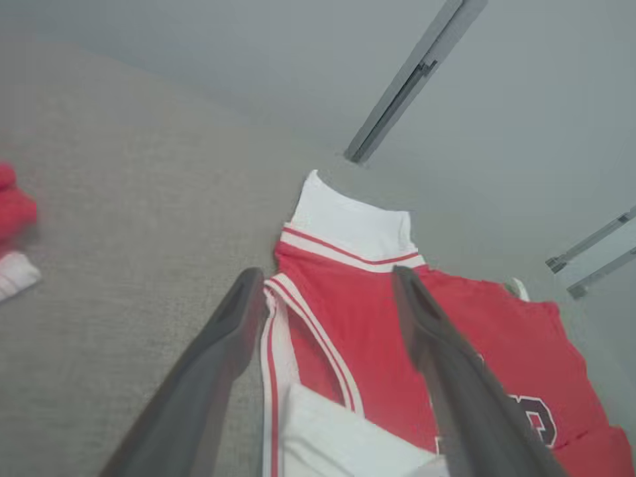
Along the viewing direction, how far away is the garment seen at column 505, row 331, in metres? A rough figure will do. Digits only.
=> 0.32
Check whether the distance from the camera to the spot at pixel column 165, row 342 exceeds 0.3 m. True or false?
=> false
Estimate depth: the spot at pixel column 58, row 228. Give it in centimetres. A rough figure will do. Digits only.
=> 18
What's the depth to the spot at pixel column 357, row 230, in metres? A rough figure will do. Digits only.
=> 0.31
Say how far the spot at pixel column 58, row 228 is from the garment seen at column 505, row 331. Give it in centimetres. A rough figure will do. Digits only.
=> 38
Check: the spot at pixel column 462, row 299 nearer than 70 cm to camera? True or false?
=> true
